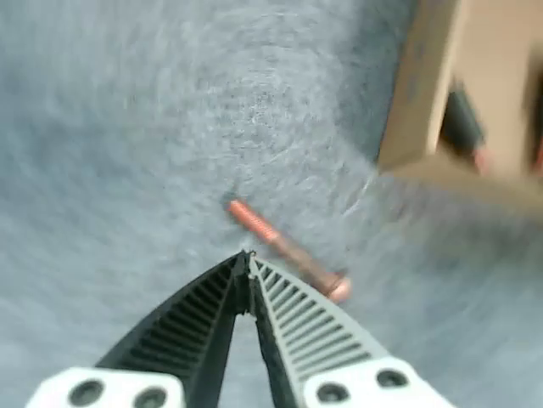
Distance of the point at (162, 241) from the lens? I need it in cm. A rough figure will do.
about 20 cm
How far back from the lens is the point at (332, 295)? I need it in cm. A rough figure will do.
about 20 cm
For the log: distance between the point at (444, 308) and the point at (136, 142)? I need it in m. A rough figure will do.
about 0.19 m
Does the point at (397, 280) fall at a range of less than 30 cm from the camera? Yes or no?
yes
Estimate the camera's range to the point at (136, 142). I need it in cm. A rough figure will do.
about 20 cm
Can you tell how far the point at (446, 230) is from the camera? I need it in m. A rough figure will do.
about 0.21 m
